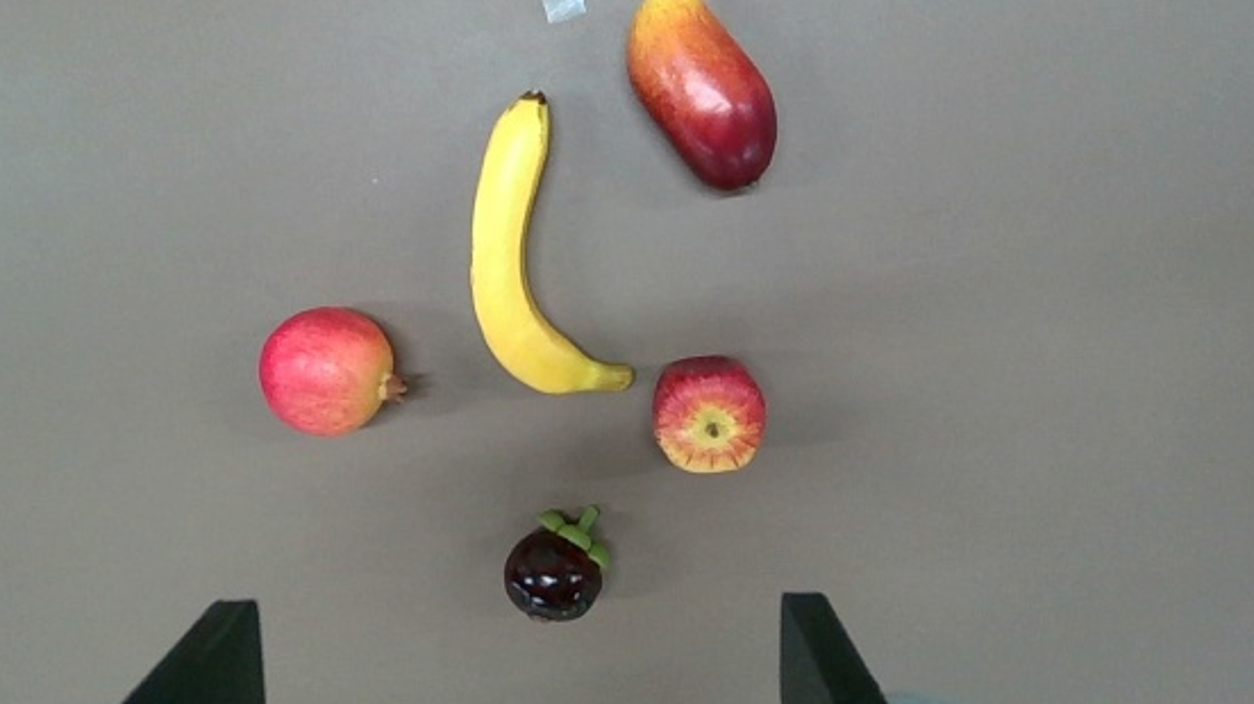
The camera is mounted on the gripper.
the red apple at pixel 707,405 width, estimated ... 64 mm.
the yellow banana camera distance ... 532 mm.
